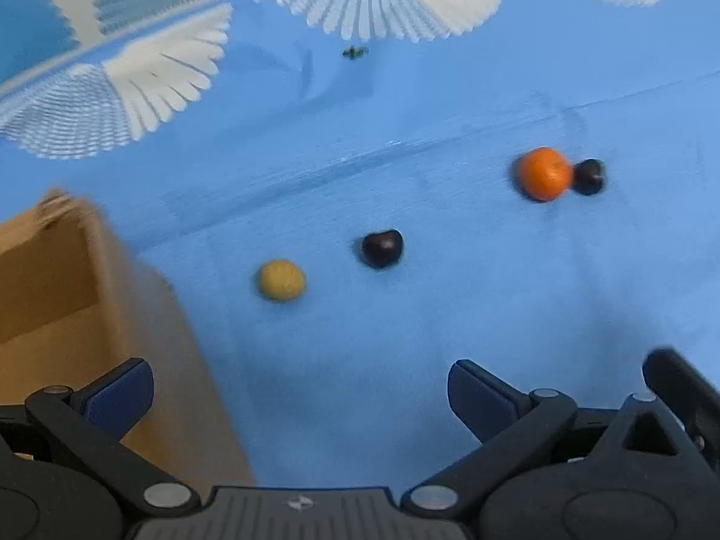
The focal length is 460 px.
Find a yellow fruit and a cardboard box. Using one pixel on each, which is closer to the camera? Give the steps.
Yellow fruit: pixel (280, 280), depth ≈ 27.8 cm
Cardboard box: pixel (10, 285), depth ≈ 21.0 cm
Depths: 21.0 < 27.8
Answer: cardboard box
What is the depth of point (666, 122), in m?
0.306
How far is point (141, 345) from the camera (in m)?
0.174
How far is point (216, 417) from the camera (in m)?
0.240
